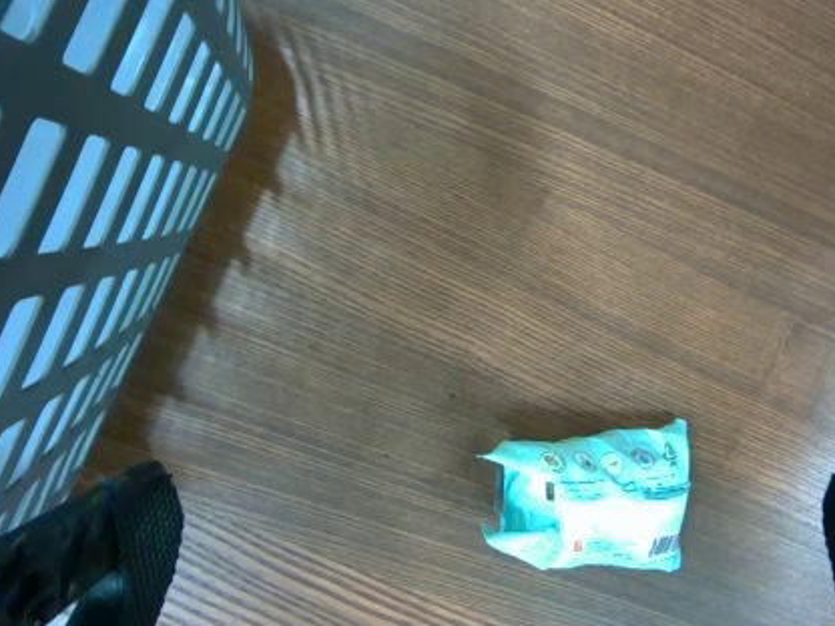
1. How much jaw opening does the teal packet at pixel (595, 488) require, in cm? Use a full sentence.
The physical width of the teal packet at pixel (595, 488) comes out to 6.0 centimeters.
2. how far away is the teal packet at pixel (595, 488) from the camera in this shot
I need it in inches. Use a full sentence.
Relative to the camera, the teal packet at pixel (595, 488) sits at a depth of 12.4 inches.
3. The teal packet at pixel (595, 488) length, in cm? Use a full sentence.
The estimated length of the teal packet at pixel (595, 488) is 9.6 centimeters.
